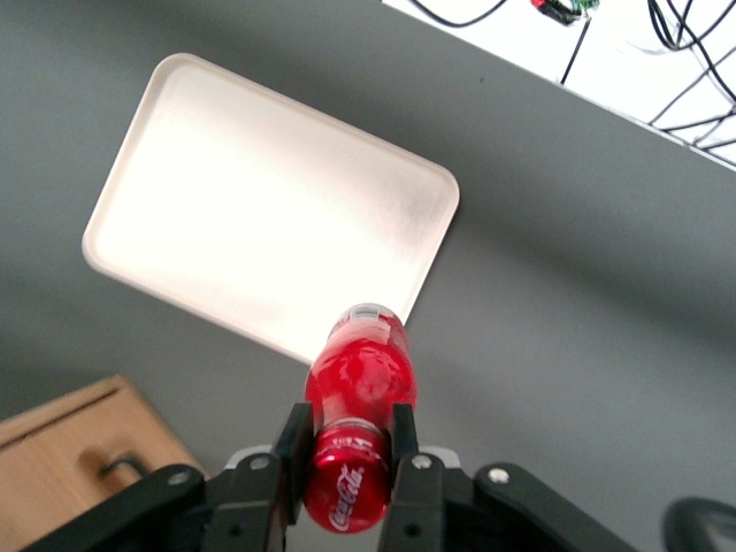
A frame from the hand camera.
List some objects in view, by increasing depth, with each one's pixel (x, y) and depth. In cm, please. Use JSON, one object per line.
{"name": "wooden drawer cabinet", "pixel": [53, 454], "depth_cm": 38.0}
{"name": "white rectangular tray", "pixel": [235, 202], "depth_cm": 50.3}

